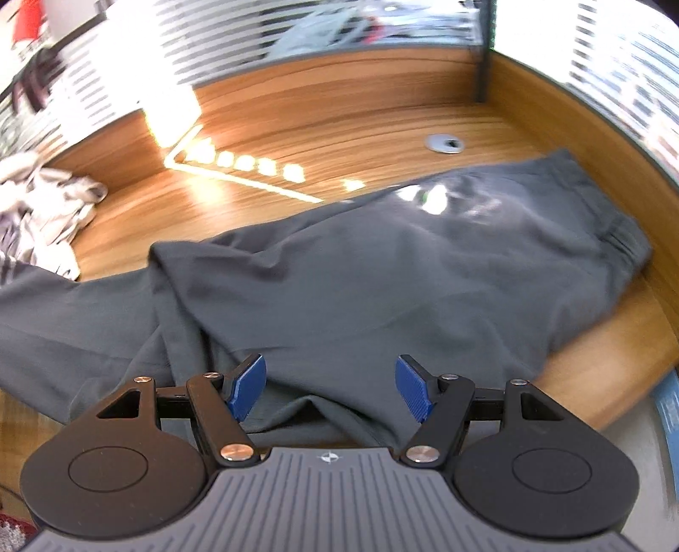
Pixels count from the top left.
Find the distance between the point at 69,350 and the camera. Answer in a sentence.

From the lens, the point at 69,350 is about 11.9 inches away.

Which lies at a shorter distance from the camera: the point at 307,77 or the point at 347,493? Answer in a sentence.

Between the point at 307,77 and the point at 347,493, the one more in the foreground is the point at 347,493.

Which object lies further away from the lens, the point at 212,42 or the point at 195,165? Answer in a sentence.

Checking the point at 212,42 against the point at 195,165, the farther from the camera turns out to be the point at 195,165.

Ranking the point at 220,144 and the point at 458,426 by distance from the camera, which comes out farther? Answer in a sentence.

Given the point at 220,144 and the point at 458,426, the farther one from the lens is the point at 220,144.

